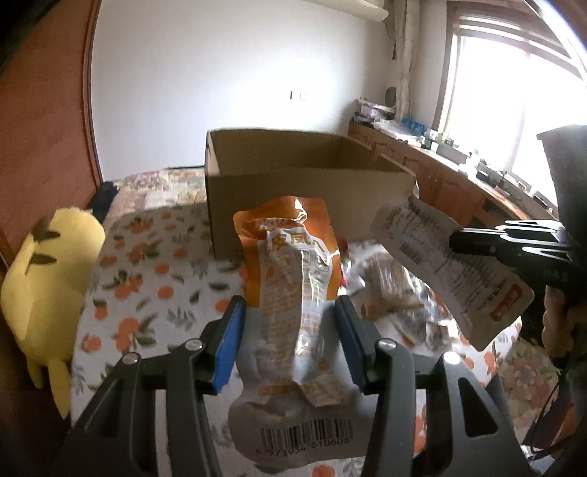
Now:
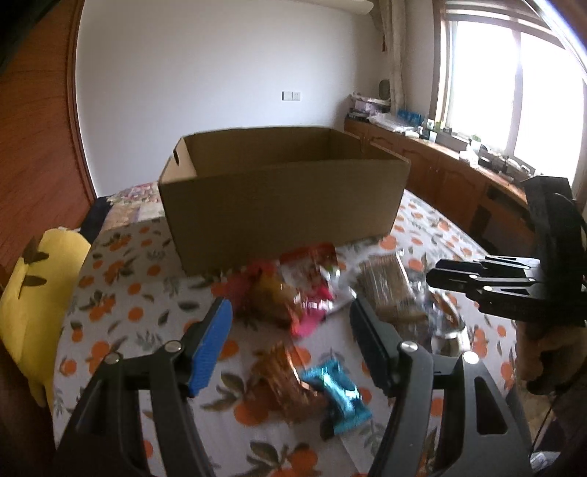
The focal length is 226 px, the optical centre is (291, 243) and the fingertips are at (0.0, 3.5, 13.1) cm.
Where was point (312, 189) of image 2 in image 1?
[334, 192]
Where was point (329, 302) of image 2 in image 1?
[343, 288]
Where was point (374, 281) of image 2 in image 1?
[380, 273]
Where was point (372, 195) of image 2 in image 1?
[381, 201]
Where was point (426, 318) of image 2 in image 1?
[422, 306]
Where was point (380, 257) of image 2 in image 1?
[384, 254]
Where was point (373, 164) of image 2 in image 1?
[384, 175]
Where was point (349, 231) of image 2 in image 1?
[358, 230]
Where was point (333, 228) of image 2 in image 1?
[345, 226]
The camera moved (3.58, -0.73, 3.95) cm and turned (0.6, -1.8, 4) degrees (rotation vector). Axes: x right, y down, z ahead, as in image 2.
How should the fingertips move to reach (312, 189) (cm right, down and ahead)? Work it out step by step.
In image 1: (334, 192)
Lens distortion: small
Corrected for the turn = (334, 192) rotated by (-0.6, 1.8, -4) degrees = (338, 191)
Disparity in x = 338 - 312 = 26 px
Pixels from centre = 338 - 291 = 47 px
Depth = (focal length · move right - pixels from centre · move ahead) / disparity = (226 · 3.58 - 47 · 3.95) / 26 = (809.08 - 185.65) / 26 = 623.43 / 26 = 24.0 cm
Right of the camera = (x - centre x) · depth / focal length = (312 - 291) · 24.0 / 226 = 2.2 cm
Down from the camera = (y - centre y) · depth / focal length = (189 - 243) · 24.0 / 226 = -5.7 cm
From the fingertips = (right, down, depth) - fingertips = (2.2, -5.7, 24.0) - (0.0, 3.5, 13.1) = (2.2, -9.2, 10.9) cm
Between the fingers? no
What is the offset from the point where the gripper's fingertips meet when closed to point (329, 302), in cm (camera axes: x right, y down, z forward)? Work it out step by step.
In image 1: (343, 288)
Lens distortion: small
Corrected for the turn = (343, 288) rotated by (-0.6, 1.8, -4) degrees = (354, 287)
Disparity in x = 354 - 329 = 25 px
Pixels from centre = 354 - 291 = 63 px
Depth = (focal length · move right - pixels from centre · move ahead) / disparity = (226 · 3.58 - 63 · 3.95) / 25 = (809.08 - 248.85) / 25 = 560.23 / 25 = 22.4 cm
Right of the camera ≈ 3.9 cm
Down from the camera ≈ 6.1 cm
From the fingertips = (right, down, depth) - fingertips = (3.9, 6.1, 22.4) - (0.0, 3.5, 13.1) = (3.9, 2.6, 9.3) cm
Between the fingers? no
